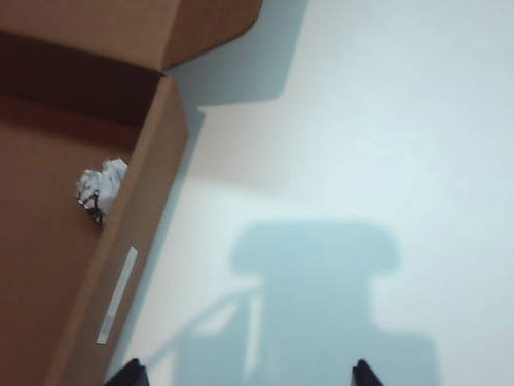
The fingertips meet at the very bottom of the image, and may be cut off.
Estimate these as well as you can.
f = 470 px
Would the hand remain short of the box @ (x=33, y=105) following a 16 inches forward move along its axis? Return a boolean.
False
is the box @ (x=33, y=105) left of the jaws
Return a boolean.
True
